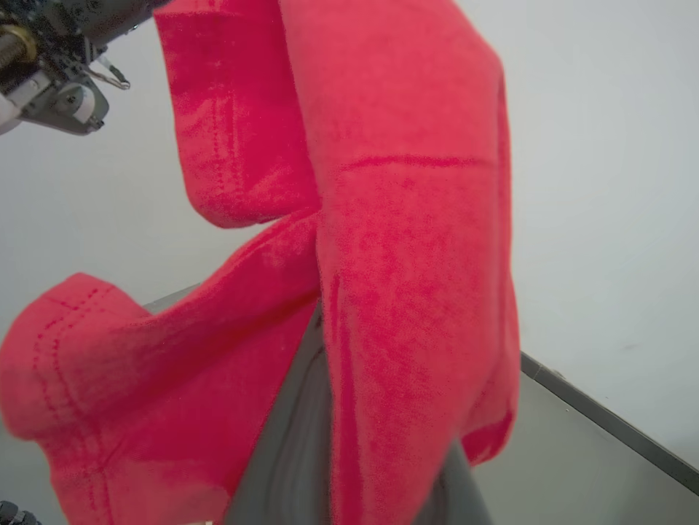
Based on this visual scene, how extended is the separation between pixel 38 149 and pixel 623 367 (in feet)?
3.460

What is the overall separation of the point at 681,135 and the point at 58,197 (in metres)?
0.975

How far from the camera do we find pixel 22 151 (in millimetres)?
566

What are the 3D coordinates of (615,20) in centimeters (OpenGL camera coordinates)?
(38.4, 34.9, -53.8)

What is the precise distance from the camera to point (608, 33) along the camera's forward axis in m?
0.550

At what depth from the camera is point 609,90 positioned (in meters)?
0.567

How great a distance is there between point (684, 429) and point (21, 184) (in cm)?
116.0

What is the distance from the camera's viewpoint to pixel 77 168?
616mm

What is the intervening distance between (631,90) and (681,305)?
330mm

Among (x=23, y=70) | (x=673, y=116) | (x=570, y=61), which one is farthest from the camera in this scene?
(x=570, y=61)

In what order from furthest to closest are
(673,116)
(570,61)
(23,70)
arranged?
(570,61), (673,116), (23,70)

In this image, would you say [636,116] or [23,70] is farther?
[636,116]

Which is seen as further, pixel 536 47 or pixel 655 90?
pixel 536 47

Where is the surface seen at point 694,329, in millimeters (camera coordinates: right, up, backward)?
(524, -102, -535)

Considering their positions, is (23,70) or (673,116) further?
(673,116)

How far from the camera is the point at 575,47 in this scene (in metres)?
0.589

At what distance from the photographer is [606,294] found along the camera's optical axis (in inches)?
24.34

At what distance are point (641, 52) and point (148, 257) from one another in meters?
0.892

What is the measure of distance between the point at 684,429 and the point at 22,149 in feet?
3.810

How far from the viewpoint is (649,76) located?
524 millimetres

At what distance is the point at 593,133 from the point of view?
596 millimetres

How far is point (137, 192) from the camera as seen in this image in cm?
67.7

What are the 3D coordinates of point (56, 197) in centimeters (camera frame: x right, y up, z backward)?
(-50.8, 11.2, -61.1)
